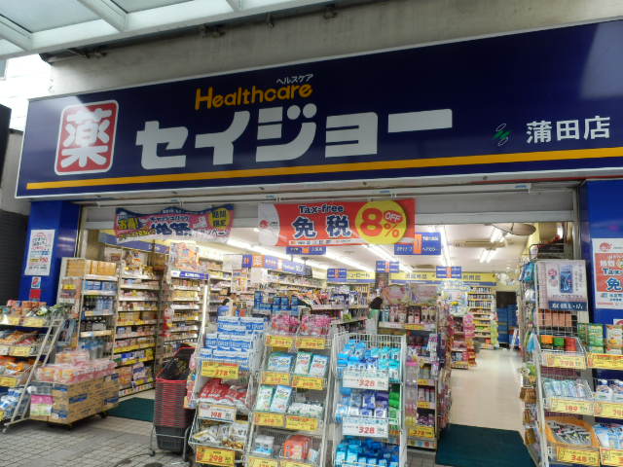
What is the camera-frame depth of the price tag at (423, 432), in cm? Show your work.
Edges: (409, 430), (435, 433)
Physical size across the line of sight ≈ 25.6 cm
Size in the image = √((435 - 409)² + (433 - 430)²) = 26 px
Focal length ≈ 430 px
Depth = focal length × physical size / size in the image = 430 × 25.6 / 26 = 423.4 cm
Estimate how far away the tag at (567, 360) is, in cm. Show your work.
Edges: (542, 359), (586, 362)
Physical size across the line of sight ≈ 32.4 cm
Size in the image = √((586 - 542)² + (362 - 359)²) = 44 px
Depth = focal length × physical size / size in the image = 430 × 32.4 / 44 = 316.6 cm
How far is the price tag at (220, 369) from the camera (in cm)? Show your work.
Edges: (201, 368), (239, 372)
Physical size across the line of sight ≈ 29.7 cm
Size in the image = √((239 - 201)² + (372 - 368)²) = 38 px
Depth = focal length × physical size / size in the image = 430 × 29.7 / 38 = 336.1 cm
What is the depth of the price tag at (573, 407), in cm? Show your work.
Edges: (547, 404), (593, 408)
Physical size across the line of sight ≈ 32.2 cm
Size in the image = √((593 - 547)² + (408 - 404)²) = 46 px
Depth = focal length × physical size / size in the image = 430 × 32.2 / 46 = 301.0 cm
